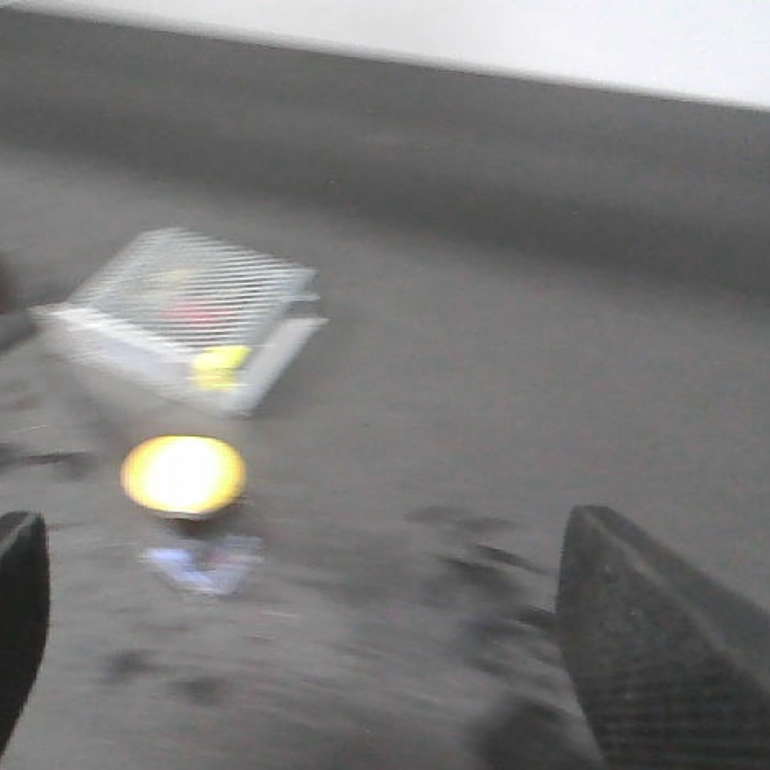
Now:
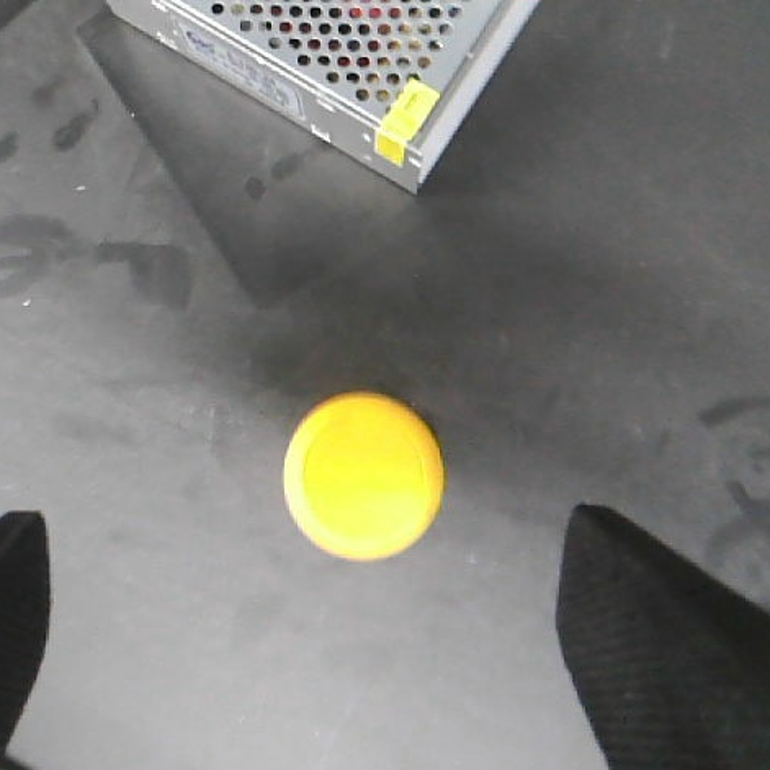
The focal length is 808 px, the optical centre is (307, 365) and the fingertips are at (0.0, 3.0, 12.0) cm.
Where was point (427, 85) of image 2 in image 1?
[238, 344]
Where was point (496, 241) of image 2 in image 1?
[294, 439]
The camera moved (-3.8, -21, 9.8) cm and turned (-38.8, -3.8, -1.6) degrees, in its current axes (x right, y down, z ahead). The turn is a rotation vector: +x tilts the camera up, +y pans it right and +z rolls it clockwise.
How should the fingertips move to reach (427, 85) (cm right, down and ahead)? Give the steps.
Same point in image 1: (238, 344)
Lens distortion: small
With the camera's turn undone = (238, 344) rotated by (38.8, 3.8, 1.6) degrees = (292, -321)
Parallax in y = -321 - 85 = -406 px
Pixels from centre = -321 - 365 = -686 px
Depth = (focal length * move down - pixels from centre * move ahead) / parallax = (808 * (-21) - (-686) * 9.8) / (-406) = (-16968 - (-6722.8)) / (-406) = -10245.2 / (-406) = 25.2 cm
Right of the camera = (x - centre x) * depth / focal length = (427 - 307) * 25.2 / 808 = 3.7 cm
Down from the camera = (y - centre y) * depth / focal length = (85 - 365) * 25.2 / 808 = -8.7 cm
From the fingertips = (right, down, depth) - fingertips = (3.7, -8.7, 25.2) - (0.0, 3.0, 12.0) = (3.7, -11.7, 13.2) cm
Between the fingers? no
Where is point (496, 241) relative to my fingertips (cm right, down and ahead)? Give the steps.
Same point in image 1: (294, 439)
Lens distortion: small
With the camera's turn undone = (294, 439) rotated by (38.8, 3.8, 1.6) degrees = (359, -171)
Parallax in y = -171 - 241 = -412 px
Pixels from centre = -171 - 365 = -536 px
Depth = (focal length * move down - pixels from centre * move ahead) / parallax = (808 * (-21) - (-536) * 9.8) / (-412) = (-16968 - (-5252.8)) / (-412) = -11715.2 / (-412) = 28.4 cm
Right of the camera = (x - centre x) * depth / focal length = (496 - 307) * 28.4 / 808 = 6.6 cm
Down from the camera = (y - centre y) * depth / focal length = (241 - 365) * 28.4 / 808 = -4.4 cm
From the fingertips = (right, down, depth) - fingertips = (6.6, -4.4, 28.4) - (0.0, 3.0, 12.0) = (6.6, -7.4, 16.4) cm
Between the fingers? no
